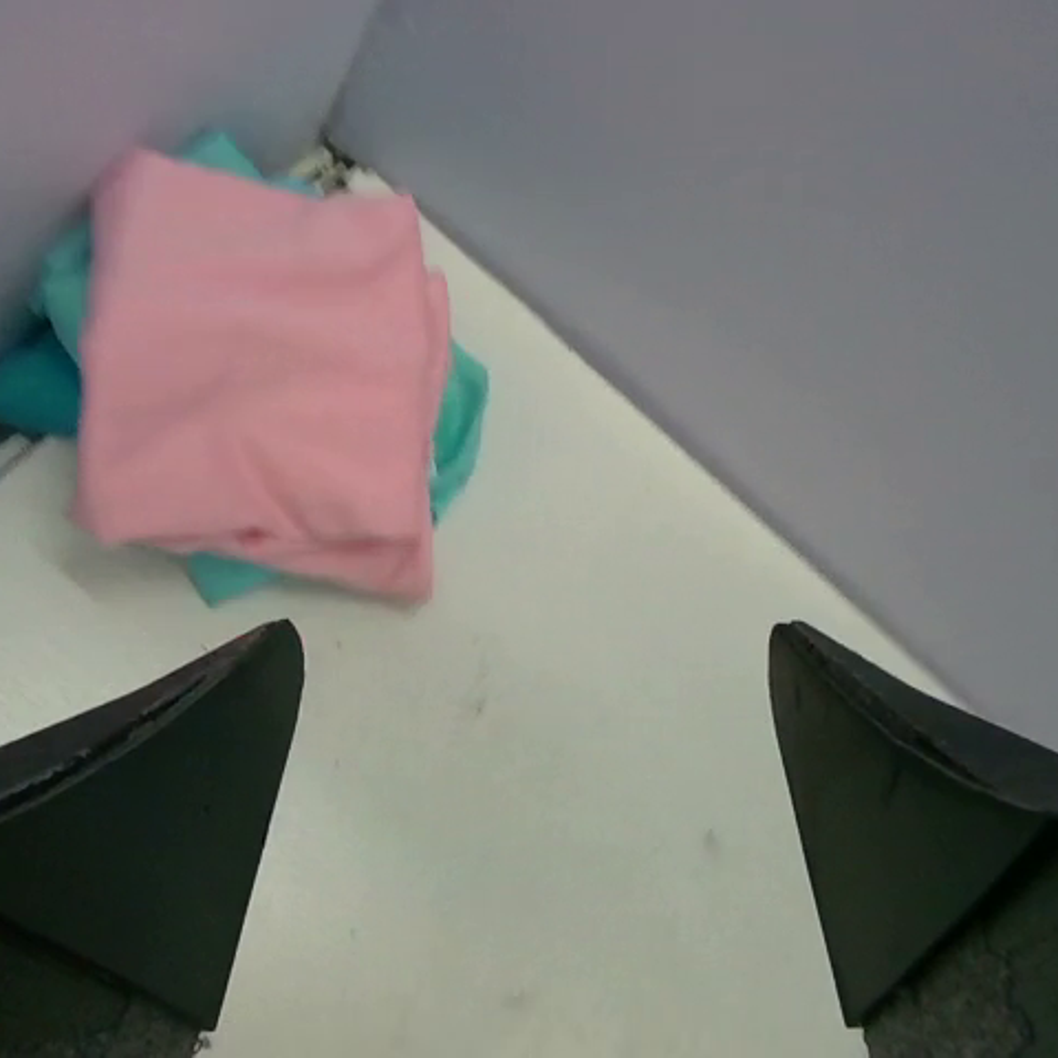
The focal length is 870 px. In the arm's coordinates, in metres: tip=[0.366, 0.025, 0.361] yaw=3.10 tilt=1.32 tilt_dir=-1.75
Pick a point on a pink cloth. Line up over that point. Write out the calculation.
Pink cloth: pixel (265, 342)
Spot straight below the gripper: (223, 809)
Error right in the picture: about -0.030 m (as if seen from straight overhead; perspective puts the point's pixel right of the landing spot)
Error up in the picture: about 0.206 m
Picture right, in the arm's axes = (cos(yaw), sin(yaw)) = (cos(3.10), sin(3.10)) = (-0.999, 0.042)
Picture up, in the arm's axes = (-sin(yaw), cos(yaw)) = (-0.042, -0.999)
Move = error right * picture right + error up * picture up = -0.030 * (-0.999, 0.042) + 0.206 * (-0.042, -0.999) = (0.021, -0.207) m
Target = tip + move = (0.366, 0.025) + (0.021, -0.207) = (0.387, -0.182) m
Distance to move = sqrt(0.021^2 + (-0.207)^2) = 0.208 m
Lined up before the move (within 0.02 m)? 0.208 >= 0.02, so no
